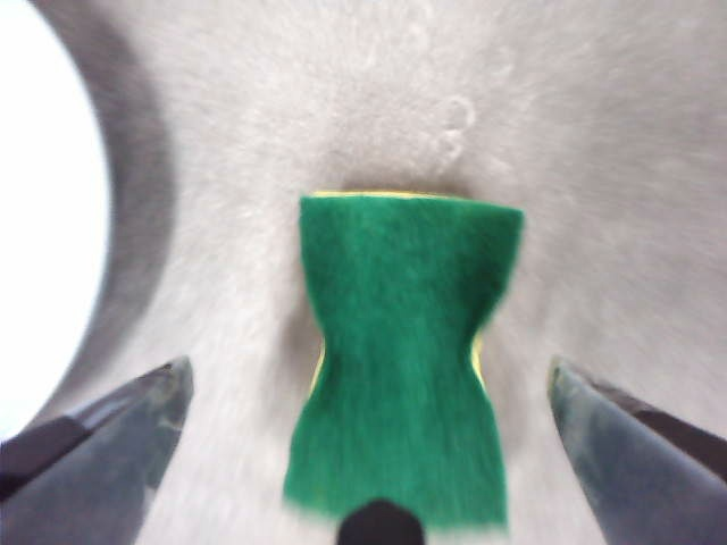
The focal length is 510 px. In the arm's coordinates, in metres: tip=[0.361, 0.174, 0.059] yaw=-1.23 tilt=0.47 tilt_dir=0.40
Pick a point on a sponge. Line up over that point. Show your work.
Sponge: at (407, 271)
Where the gripper would land: (373, 364)
Offset right in the picture: about 0.010 m
Offset up in the picture: about 0.027 m
Picture right, in the arm's axes = (cos(yaw), sin(yaw)) = (cos(-1.23), sin(-1.23)) = (0.334, -0.942)
Picture up, in the arm's axes = (-sin(yaw), cos(yaw)) = (0.942, 0.334)
Move = offset right * picture right + offset up * picture up = 0.010 * (0.334, -0.942) + 0.027 * (0.942, 0.334) = (0.029, 0.000) m
New position = tip + move = (0.361, 0.174) + (0.029, 0.000) = (0.390, 0.174) m
Length of the move = sqrt(0.029^2 + 0.000^2) = 0.029 m
Lined up to begin with (within 0.02 m)? 0.029 >= 0.02, so no
